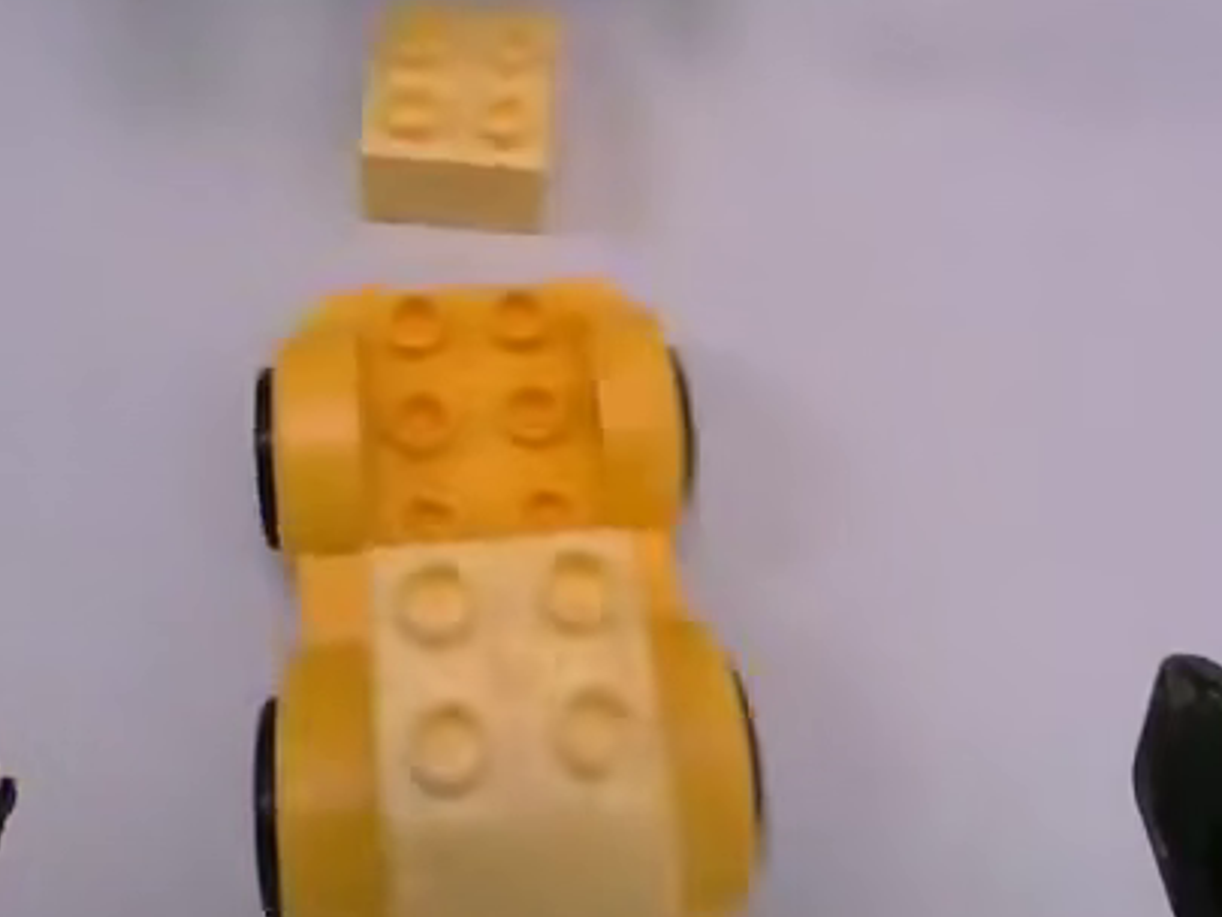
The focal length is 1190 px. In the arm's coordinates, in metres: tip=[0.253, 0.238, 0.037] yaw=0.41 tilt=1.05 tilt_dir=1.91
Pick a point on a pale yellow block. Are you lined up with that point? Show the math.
Pale yellow block: pixel (457, 191)
Spot straight below the gripper: (528, 822)
Gap right in the image: about -0.011 m
Gap up in the image: about 0.106 m
Image right, in the arm's axes = (cos(yaw), sin(yaw)) = (cos(0.41), sin(0.41)) = (0.917, 0.399)
Image up, in the arm's axes = (-sin(yaw), cos(yaw)) = (-0.399, 0.917)
Move = gap right * image right + gap up * image up = -0.011 * (0.917, 0.399) + 0.106 * (-0.399, 0.917) = (-0.052, 0.093) m
Goal = tip + move = (0.253, 0.238) + (-0.052, 0.093) = (0.201, 0.331) m
Distance to move = sqrt((-0.052)^2 + 0.093^2) = 0.107 m
Lined up (within 0.02 m)? 0.107 >= 0.02, so no
